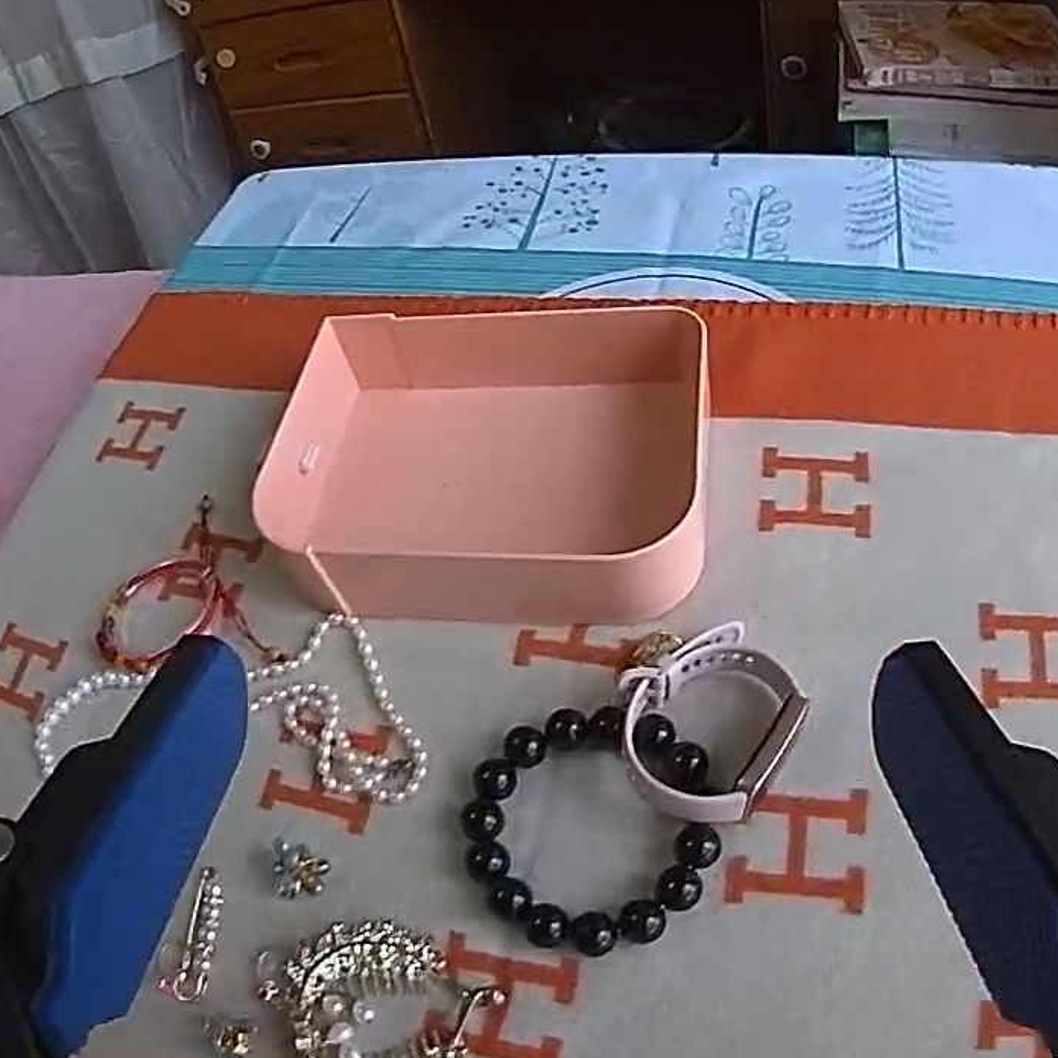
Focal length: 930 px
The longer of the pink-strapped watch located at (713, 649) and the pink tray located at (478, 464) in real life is the pink tray.
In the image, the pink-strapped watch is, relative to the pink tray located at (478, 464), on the right.
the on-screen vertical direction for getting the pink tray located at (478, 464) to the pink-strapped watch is down
